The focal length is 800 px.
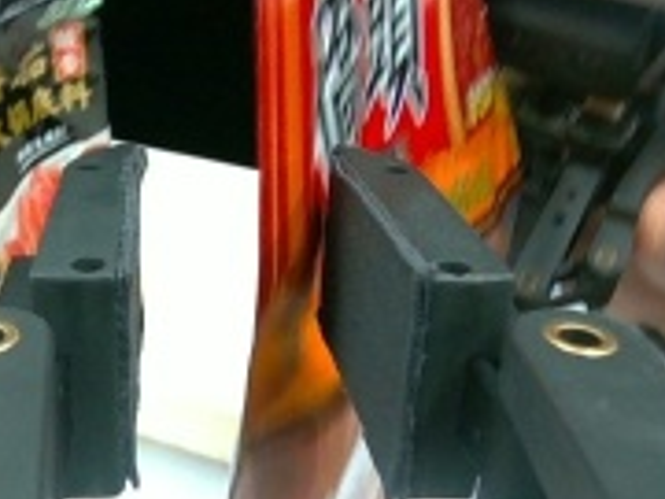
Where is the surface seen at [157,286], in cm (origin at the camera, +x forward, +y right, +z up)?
(51.0, -11.4, -2.4)

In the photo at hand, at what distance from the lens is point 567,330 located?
8.3cm

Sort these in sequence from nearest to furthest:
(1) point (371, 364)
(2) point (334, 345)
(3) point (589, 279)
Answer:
(1) point (371, 364)
(2) point (334, 345)
(3) point (589, 279)

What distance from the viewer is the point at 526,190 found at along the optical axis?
10.31 inches

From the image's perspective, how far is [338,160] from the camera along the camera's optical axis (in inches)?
4.79

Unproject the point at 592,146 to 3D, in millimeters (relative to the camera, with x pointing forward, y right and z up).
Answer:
(253, 75, 30)

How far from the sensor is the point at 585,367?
77 mm

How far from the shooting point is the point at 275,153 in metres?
0.102

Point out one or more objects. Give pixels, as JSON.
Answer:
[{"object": "bag", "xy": [363, 24]}]

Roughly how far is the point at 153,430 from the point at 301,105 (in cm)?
31.6

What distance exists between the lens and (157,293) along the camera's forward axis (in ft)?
1.651

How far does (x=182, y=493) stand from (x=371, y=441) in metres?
0.315

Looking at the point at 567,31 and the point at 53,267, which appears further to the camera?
the point at 567,31

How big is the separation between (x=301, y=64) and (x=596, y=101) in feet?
0.536

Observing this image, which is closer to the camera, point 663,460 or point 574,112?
point 663,460

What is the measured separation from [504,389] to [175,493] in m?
0.336

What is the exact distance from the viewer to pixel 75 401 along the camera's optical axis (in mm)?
83

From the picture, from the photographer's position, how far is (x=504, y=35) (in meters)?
0.251
